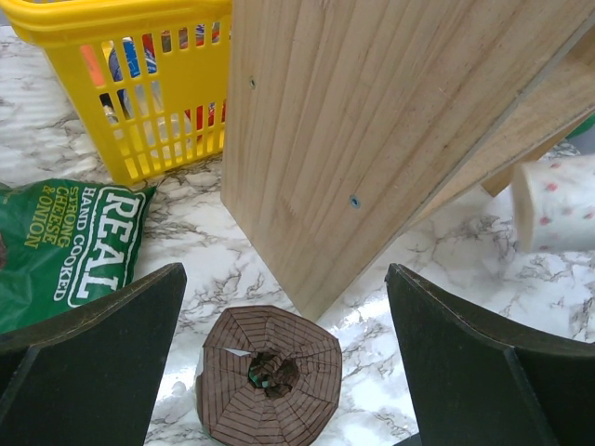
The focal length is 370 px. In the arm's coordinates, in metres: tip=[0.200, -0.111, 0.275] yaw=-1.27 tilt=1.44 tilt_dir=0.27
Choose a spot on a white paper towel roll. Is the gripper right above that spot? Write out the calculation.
White paper towel roll: at (552, 190)
Where the gripper would land: (248, 358)
Gap right in the image ≈ 0.299 m
Gap up in the image ≈ 0.168 m
Image right, in the arm's axes = (cos(yaw), sin(yaw)) = (cos(-1.27), sin(-1.27)) = (0.296, -0.955)
Image up, in the arm's axes = (-sin(yaw), cos(yaw)) = (0.955, 0.296)
Move = gap right × image right + gap up × image up = 0.299 × (0.296, -0.955) + 0.168 × (0.955, 0.296) = (0.249, -0.236) m
Target = tip + move = (0.200, -0.111) + (0.249, -0.236) = (0.449, -0.347) m
Length of the move = √(0.249² + (-0.236)²) = 0.343 m
Lined up (within 0.02 m)? 0.343 ≥ 0.02, so no
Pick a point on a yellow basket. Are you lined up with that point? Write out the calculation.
Yellow basket: at (158, 134)
Where the gripper would land: (248, 358)
Gap right in the image ≈ -0.112 m
Gap up in the image ≈ 0.232 m
Image right, in the arm's axes = (cos(yaw), sin(yaw)) = (cos(-1.27), sin(-1.27)) = (0.296, -0.955)
Image up, in the arm's axes = (-sin(yaw), cos(yaw)) = (0.955, 0.296)
Move = gap right × image right + gap up × image up = -0.112 × (0.296, -0.955) + 0.232 × (0.955, 0.296) = (0.188, 0.176) m
Target = tip + move = (0.200, -0.111) + (0.188, 0.176) = (0.388, 0.065) m
Length of the move = √(0.188² + 0.176²) = 0.258 m
Lined up (within 0.02 m)? 0.258 ≥ 0.02, so no
